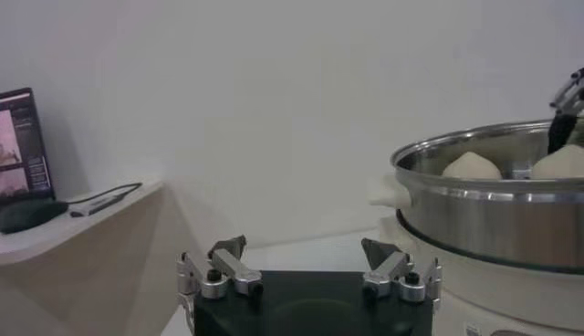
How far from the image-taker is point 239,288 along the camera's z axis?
15.0cm

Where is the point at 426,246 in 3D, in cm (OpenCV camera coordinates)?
(13.4, 7.7, 30.1)

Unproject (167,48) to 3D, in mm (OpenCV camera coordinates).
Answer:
(-272, -259, 643)

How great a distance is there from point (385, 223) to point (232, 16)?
20.30 inches

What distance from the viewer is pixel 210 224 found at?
2.359ft

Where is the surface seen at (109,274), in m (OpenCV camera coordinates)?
(-0.476, 0.270, 0.768)

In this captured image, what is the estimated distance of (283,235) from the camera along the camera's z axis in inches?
27.94

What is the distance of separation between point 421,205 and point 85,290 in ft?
2.88

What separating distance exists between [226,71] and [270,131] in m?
0.16

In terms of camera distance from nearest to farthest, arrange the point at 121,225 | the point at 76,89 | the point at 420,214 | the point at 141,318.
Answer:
the point at 420,214 < the point at 76,89 < the point at 121,225 < the point at 141,318

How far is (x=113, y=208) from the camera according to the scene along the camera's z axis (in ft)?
1.71

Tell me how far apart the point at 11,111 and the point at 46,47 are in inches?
6.32

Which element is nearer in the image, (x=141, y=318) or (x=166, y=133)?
(x=166, y=133)

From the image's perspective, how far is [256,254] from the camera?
2.235 feet

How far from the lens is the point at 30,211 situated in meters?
0.49

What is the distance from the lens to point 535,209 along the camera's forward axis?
0.718 feet

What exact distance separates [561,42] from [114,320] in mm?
1213

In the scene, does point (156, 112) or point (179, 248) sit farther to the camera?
point (179, 248)

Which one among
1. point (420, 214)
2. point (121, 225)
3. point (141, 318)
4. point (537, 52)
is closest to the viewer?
point (420, 214)

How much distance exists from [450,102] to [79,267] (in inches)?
38.32

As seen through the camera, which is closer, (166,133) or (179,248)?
(166,133)

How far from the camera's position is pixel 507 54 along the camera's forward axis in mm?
591

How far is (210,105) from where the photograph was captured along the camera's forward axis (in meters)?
0.66
